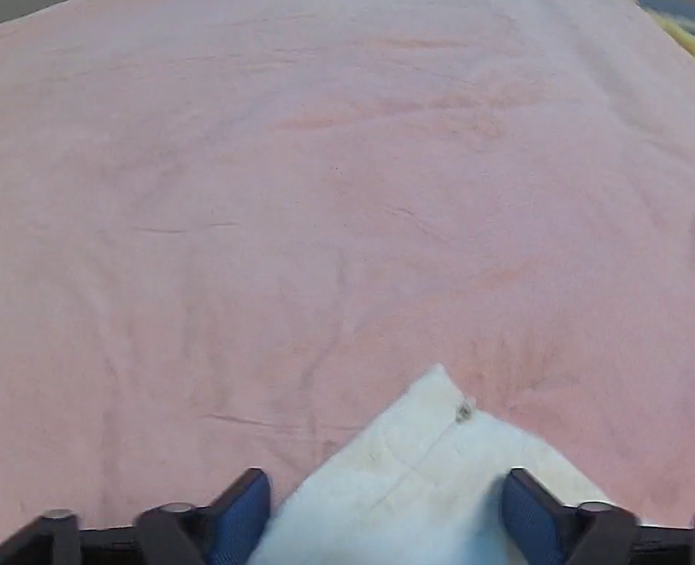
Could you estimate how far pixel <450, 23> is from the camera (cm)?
33 cm.
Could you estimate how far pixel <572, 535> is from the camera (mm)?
84 mm from the camera.
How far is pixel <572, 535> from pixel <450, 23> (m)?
Roughly 0.33 m in a straight line.
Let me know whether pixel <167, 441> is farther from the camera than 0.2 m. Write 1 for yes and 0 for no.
0
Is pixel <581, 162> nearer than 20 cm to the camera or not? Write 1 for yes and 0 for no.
0
